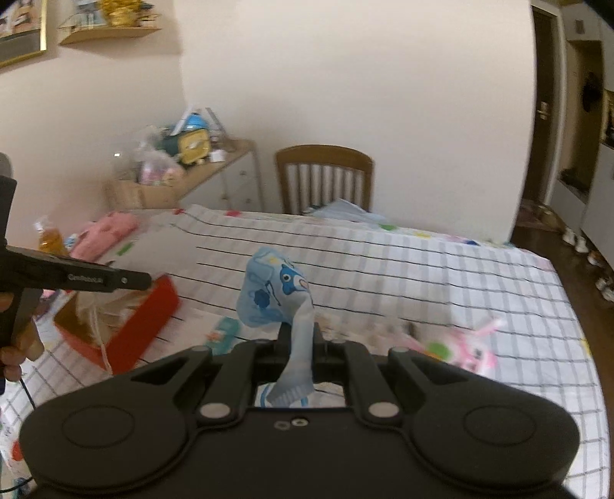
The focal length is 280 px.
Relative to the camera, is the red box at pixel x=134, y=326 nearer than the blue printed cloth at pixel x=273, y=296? No.
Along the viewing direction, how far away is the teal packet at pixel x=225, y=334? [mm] From the viewpoint of this photo, the teal packet at pixel x=225, y=334 is 374 mm away.
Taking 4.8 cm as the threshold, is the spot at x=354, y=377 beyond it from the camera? Yes.
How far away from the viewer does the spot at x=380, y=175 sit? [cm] Measured from the camera, the spot at x=380, y=175 is 119.2 cm away.
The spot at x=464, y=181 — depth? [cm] In this image, the depth of the spot at x=464, y=181 is roughly 108.1 cm.
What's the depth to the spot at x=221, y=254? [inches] The spot at x=221, y=254 has a depth from the camera of 22.5 in.
